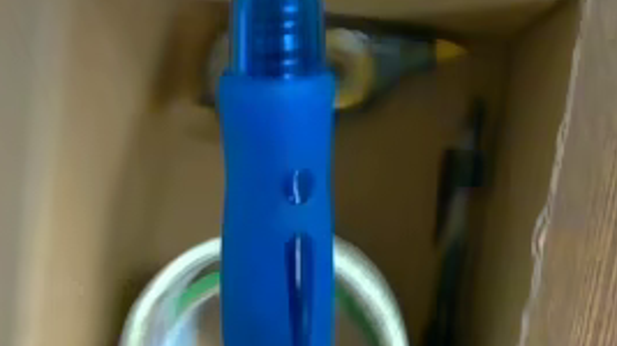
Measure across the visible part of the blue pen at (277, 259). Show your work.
Physical size ~ 1.2 cm
Edges: (222, 259), (331, 259)
Size in pixels = 331 - 222 = 109 px
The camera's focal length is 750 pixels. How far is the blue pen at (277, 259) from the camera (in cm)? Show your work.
Distance from the camera = focal length * physical size / size in pixels = 750 * 1.2 / 109 = 8.3 cm
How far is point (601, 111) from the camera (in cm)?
28.1
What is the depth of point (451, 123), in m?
0.289
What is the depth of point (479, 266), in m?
0.283
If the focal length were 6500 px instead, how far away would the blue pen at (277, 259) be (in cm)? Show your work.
Distance from the camera = focal length * physical size / size in pixels = 6500 * 1.2 / 109 = 71.6 cm
